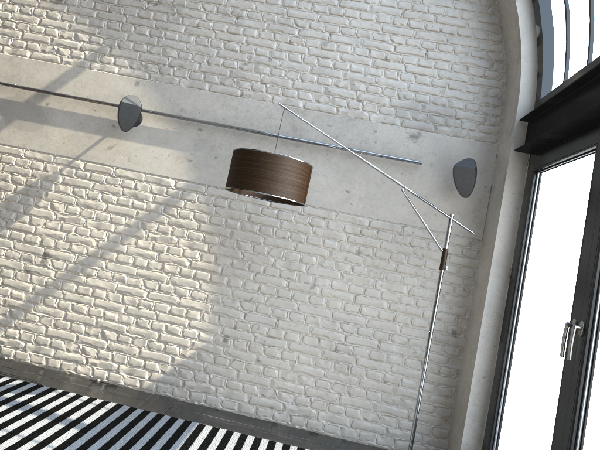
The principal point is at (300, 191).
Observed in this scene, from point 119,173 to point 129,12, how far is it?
1.43 meters

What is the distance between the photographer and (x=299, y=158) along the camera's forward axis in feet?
14.0

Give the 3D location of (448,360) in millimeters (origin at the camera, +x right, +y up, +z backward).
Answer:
(1161, -1323, -4052)

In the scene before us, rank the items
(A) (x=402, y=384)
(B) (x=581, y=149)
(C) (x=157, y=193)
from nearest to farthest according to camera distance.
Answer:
(B) (x=581, y=149) → (A) (x=402, y=384) → (C) (x=157, y=193)

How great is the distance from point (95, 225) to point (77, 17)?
6.05 feet

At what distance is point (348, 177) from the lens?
424 cm

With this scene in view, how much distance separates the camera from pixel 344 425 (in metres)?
4.03

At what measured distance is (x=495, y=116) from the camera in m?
4.23

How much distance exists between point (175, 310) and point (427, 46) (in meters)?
3.01

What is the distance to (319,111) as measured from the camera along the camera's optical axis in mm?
4325

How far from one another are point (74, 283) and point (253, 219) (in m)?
1.58

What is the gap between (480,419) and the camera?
3.65 meters

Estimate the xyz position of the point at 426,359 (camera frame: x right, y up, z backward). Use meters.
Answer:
(0.90, -1.19, -3.68)

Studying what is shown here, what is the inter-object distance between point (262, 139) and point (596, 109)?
2.47 metres

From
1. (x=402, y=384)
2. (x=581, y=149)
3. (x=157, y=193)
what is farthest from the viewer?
(x=157, y=193)

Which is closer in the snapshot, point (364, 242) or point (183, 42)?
point (364, 242)

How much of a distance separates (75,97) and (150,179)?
0.96 metres

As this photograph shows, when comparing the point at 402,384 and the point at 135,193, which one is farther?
the point at 135,193

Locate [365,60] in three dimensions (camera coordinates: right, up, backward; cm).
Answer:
(55, 109, -434)

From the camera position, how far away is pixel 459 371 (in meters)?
4.02

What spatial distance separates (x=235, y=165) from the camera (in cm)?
339

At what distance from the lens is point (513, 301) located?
357 cm
